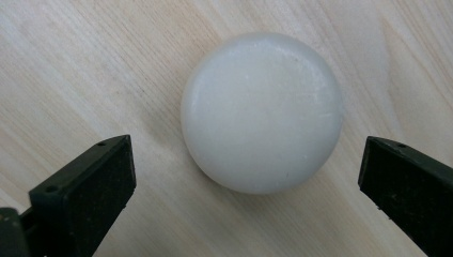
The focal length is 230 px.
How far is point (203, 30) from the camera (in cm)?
11.5
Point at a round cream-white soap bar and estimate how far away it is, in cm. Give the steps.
Location: (262, 107)
Edges: (181, 113), (341, 113)
Size in the image = 341 - 181 = 160 px
Actual size: about 6.6 cm
Distance from the camera = focal length * actual size / size in the image = 230 * 6.6 / 160 = 9.5 cm
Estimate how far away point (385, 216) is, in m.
0.139
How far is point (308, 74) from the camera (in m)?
0.090
